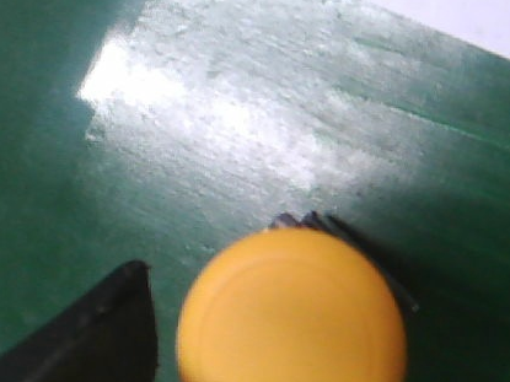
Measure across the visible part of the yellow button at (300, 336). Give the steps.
True size ≈ 3.9 cm
Edge pixels: (177, 336), (404, 336)
Apparent size = 404 − 177 = 227 px
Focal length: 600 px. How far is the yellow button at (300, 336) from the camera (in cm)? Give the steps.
Distance from the camera = focal length × true size ÷ apparent size = 600 × 3.9 ÷ 227 = 10.3 cm
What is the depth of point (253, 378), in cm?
9.7
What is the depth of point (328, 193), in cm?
17.1
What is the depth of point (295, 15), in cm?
17.8
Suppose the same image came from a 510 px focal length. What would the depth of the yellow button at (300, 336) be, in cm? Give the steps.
Distance from the camera = focal length × true size ÷ apparent size = 510 × 3.9 ÷ 227 = 8.8 cm
